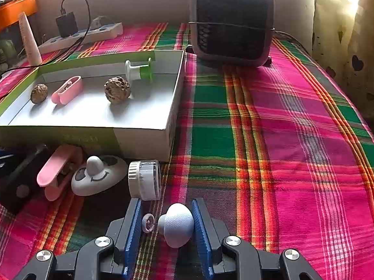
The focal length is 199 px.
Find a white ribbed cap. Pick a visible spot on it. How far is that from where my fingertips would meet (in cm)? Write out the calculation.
Where the fingertips would meet: at (166, 208), depth ≈ 12.9 cm
White ribbed cap: at (145, 179), depth ≈ 12.0 cm
Ahead = object depth - fingertip depth = 12.0 - 12.9 = -0.9 cm
Right of the fingertips ≈ -1.3 cm
Down from the fingertips ≈ -2.1 cm
Distance = √(ahead² + right² + down²) = √((-0.9)² + (-1.3)² + (-2.1)²) = 2.6 cm
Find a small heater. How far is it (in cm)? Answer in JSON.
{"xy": [231, 21], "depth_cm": 20.6}
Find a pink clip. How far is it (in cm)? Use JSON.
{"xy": [58, 169], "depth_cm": 13.3}
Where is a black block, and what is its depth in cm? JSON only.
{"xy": [22, 179], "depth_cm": 13.3}
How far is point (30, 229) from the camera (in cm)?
12.5
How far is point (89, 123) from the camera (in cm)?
19.8
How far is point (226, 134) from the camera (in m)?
0.171
